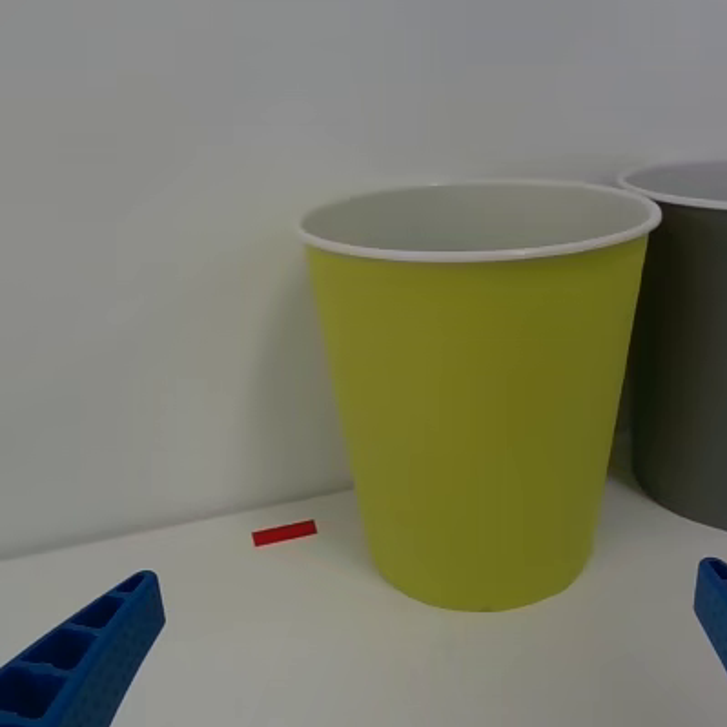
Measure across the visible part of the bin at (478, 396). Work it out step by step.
Real size ~ 28.7 cm
Edge pixels: (480, 184), (480, 611)
Apparent size = 611 - 184 = 427 px
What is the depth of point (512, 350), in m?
0.351
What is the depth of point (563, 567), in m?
0.445
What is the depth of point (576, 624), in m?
0.425
